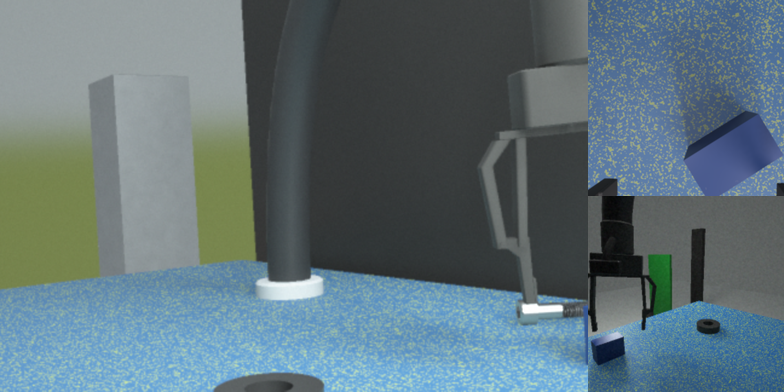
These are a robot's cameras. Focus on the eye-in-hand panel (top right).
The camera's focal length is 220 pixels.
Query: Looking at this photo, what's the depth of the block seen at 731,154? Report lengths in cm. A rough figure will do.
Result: In camera coordinates, the block seen at 731,154 has a depth of 14 cm.
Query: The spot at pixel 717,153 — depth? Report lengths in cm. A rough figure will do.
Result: The depth of the spot at pixel 717,153 is 14 cm.
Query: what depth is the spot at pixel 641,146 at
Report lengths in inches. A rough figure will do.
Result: The z-distance from the camera to the spot at pixel 641,146 is 7 in.
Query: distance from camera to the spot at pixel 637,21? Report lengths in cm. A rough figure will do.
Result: In this image, the depth of the spot at pixel 637,21 is roughly 19 cm.
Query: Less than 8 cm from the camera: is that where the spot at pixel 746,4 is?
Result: No.
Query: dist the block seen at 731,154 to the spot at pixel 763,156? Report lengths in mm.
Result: The estimated distance from the spot at pixel 763,156 to the block seen at 731,154 is 21 mm.
